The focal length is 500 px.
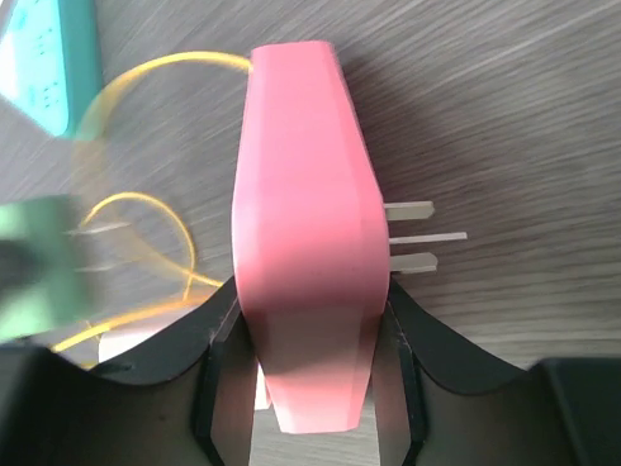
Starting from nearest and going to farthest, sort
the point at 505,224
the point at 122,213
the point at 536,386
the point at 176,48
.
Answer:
the point at 536,386, the point at 505,224, the point at 176,48, the point at 122,213

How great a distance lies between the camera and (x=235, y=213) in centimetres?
10.0

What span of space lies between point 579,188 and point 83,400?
0.14 meters

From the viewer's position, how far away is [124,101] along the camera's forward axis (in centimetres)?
36.1

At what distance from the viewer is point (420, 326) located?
9.8 cm

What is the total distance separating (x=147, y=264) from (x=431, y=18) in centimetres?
25.8

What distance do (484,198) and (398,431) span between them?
3.94 inches

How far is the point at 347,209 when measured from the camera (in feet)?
0.32

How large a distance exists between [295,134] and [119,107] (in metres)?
0.29

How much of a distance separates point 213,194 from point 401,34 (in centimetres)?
14.5

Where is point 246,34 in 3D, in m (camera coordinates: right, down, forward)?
(-0.033, -0.102, 0.252)

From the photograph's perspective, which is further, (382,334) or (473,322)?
(473,322)

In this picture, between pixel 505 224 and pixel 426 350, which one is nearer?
pixel 426 350

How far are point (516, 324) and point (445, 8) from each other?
4.39 inches

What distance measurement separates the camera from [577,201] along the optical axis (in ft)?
0.47

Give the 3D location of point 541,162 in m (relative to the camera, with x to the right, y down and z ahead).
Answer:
(0.072, -0.022, 0.151)

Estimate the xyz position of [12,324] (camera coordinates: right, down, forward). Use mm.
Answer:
(-89, 27, 151)

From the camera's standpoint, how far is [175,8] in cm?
30.1

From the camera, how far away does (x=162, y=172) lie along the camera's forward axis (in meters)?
0.33

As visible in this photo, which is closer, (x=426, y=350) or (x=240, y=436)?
(x=426, y=350)

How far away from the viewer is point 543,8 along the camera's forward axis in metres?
0.15

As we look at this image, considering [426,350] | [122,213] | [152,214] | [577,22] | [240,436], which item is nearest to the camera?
[426,350]

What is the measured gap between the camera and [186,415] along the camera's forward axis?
0.07 metres
